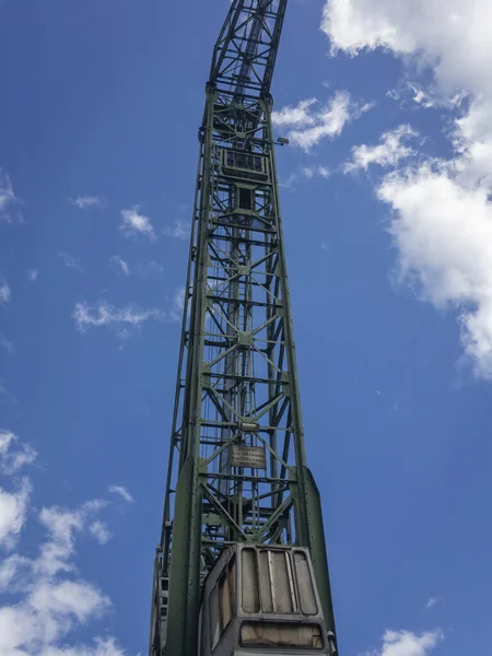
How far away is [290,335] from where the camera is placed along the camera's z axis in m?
18.0

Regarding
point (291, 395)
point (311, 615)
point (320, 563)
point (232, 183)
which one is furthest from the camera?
point (232, 183)

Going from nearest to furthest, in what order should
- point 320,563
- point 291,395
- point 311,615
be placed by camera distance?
1. point 311,615
2. point 320,563
3. point 291,395

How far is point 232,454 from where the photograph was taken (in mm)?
15398

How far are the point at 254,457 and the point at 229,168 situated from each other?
416 inches

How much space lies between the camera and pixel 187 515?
1408cm

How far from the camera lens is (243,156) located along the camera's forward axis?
22469 millimetres

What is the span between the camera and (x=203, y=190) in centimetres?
2122

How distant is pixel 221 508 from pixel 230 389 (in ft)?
12.4

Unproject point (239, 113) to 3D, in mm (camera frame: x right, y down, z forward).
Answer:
(-234, -8370, 24531)

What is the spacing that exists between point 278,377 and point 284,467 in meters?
3.45

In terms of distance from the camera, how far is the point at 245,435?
1623cm

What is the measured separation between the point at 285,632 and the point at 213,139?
720 inches

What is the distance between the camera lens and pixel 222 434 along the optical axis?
17422 mm

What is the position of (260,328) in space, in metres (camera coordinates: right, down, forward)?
(0.42, 0.02, 17.78)

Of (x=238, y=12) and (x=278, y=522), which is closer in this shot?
(x=278, y=522)

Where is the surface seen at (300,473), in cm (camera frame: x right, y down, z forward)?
(132, 356, 1534)

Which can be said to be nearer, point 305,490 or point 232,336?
point 305,490

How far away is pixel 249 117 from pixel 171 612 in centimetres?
1840

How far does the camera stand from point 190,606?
12977 millimetres

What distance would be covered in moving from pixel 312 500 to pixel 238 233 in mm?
9534

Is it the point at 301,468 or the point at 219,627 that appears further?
the point at 301,468

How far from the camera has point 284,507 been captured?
15.0 m
